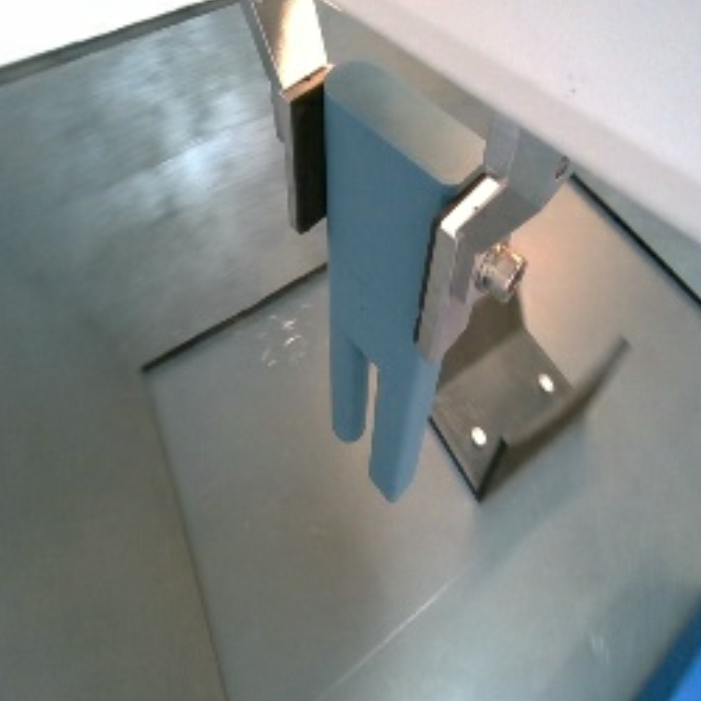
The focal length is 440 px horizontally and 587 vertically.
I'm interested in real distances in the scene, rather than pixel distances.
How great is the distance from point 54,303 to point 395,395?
1.055 feet

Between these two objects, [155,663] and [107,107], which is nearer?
[155,663]

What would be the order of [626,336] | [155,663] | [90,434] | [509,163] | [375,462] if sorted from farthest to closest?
[626,336] → [90,434] → [155,663] → [375,462] → [509,163]

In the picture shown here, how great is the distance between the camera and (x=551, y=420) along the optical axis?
0.311 meters

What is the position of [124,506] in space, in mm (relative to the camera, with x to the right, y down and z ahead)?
(-157, 82, 299)

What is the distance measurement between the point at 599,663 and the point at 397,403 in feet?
0.779

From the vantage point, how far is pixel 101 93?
0.369 m

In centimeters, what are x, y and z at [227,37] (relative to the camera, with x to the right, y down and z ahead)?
(-11.5, -21.9, 40.5)

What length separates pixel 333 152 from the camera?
0.135 metres

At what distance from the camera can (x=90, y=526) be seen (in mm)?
273

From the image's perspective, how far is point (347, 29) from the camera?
43.8 cm

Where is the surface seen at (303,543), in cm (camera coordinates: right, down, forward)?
(-3.6, 10.9, 32.8)

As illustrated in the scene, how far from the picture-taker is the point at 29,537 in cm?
24.4

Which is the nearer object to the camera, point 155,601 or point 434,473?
point 155,601

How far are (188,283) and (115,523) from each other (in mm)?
173

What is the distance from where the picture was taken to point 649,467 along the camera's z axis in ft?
1.167

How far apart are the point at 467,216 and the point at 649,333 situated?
0.408 meters

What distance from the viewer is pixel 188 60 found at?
39.3cm

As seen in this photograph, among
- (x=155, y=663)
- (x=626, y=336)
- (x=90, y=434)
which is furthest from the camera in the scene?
(x=626, y=336)

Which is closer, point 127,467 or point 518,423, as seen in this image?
point 127,467

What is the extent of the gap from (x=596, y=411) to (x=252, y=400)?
0.299 m

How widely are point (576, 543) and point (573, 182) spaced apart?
1.088 ft

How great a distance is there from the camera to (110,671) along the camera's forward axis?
0.236 meters
